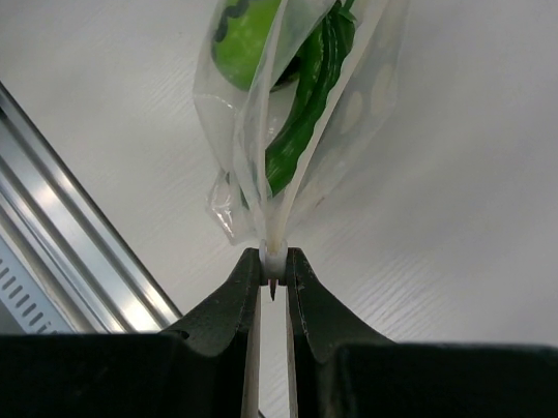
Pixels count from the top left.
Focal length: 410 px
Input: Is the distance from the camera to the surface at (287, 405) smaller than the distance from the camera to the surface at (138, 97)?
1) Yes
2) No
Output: 1)
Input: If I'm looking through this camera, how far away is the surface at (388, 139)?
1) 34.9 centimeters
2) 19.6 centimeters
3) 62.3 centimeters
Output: 1)
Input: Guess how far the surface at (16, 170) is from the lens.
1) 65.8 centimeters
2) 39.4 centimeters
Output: 2)
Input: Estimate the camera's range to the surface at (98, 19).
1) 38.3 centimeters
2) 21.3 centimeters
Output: 1)
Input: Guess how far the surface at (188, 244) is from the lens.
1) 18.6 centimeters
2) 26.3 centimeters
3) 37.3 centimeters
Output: 3)
